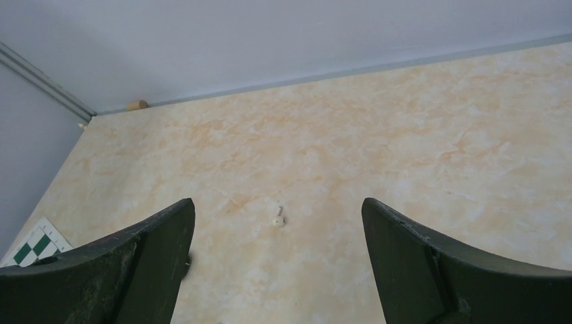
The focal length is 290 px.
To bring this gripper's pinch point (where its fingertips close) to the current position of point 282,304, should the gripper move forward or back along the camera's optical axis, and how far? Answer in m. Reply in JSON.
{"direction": "forward", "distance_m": 0.211}

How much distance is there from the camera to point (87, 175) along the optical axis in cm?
67.4

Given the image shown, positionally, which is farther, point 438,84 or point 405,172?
point 438,84

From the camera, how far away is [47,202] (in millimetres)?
675

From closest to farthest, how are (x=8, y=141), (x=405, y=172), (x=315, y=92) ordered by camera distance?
(x=405, y=172) → (x=315, y=92) → (x=8, y=141)

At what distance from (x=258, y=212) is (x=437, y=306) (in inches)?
14.84

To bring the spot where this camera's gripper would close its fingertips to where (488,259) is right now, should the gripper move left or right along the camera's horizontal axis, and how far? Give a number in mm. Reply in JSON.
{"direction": "right", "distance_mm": 56}

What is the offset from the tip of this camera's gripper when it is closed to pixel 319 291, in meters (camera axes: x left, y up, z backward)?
(-0.044, -0.133, -0.202)

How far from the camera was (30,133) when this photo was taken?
73.5 centimetres

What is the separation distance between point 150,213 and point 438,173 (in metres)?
0.48

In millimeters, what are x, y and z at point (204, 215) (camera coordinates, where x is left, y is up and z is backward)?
(134, -85, -479)

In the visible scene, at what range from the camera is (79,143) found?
0.77 meters

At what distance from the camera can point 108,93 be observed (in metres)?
0.77

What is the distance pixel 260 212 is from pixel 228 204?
2.51 inches

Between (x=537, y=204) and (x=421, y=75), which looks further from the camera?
(x=421, y=75)

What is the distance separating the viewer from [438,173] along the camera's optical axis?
0.37m

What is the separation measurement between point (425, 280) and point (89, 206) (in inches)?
27.44

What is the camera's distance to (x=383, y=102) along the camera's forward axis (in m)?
0.46

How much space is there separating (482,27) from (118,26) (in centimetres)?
64.5

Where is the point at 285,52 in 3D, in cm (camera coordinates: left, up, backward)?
(0.1, 21.0, -55.1)

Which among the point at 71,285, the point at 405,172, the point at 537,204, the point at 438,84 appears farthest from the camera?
the point at 438,84

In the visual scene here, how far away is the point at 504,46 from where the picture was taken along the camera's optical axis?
447mm

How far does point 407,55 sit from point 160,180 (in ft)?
1.67

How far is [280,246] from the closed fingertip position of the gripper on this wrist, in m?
0.27

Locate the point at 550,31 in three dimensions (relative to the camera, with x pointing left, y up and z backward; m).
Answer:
(-0.386, 0.194, -0.422)

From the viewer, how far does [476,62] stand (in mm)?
437

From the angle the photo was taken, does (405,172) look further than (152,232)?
Yes
